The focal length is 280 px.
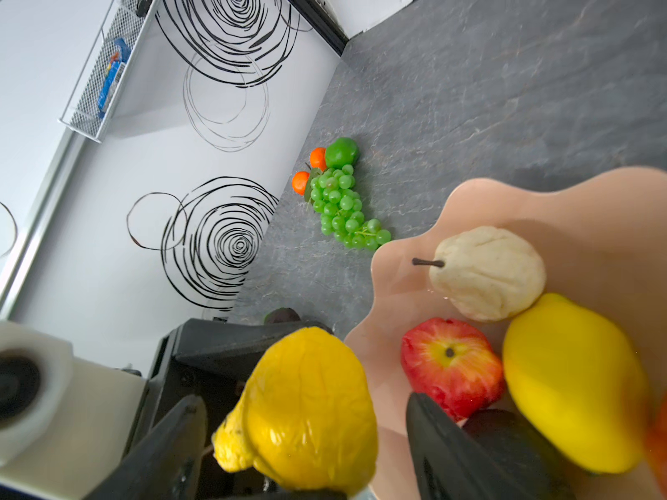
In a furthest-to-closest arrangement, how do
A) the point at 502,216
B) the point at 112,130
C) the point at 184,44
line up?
the point at 184,44, the point at 112,130, the point at 502,216

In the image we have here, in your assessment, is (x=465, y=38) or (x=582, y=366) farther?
(x=465, y=38)

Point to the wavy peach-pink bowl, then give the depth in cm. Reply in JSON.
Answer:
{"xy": [519, 195], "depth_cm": 22.6}

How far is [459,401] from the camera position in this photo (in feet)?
0.64

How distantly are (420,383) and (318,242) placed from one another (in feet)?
1.01

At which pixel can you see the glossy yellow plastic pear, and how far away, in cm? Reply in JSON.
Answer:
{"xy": [308, 390], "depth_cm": 8.9}

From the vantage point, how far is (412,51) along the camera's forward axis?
0.48 m

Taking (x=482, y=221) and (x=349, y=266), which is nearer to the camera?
(x=482, y=221)

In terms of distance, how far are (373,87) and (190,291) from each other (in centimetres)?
57.2

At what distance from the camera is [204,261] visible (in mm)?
645

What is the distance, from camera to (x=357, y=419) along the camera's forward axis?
88 mm

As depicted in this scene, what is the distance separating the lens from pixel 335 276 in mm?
422

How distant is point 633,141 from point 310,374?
0.976 ft

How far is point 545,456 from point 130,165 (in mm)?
685

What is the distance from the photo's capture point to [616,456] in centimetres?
15.4

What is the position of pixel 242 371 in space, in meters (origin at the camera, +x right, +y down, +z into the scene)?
(-0.048, 0.059, 0.143)

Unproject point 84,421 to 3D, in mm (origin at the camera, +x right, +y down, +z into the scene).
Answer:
(-105, 67, 107)

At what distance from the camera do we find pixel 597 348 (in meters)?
0.16

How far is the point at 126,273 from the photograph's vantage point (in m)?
0.56
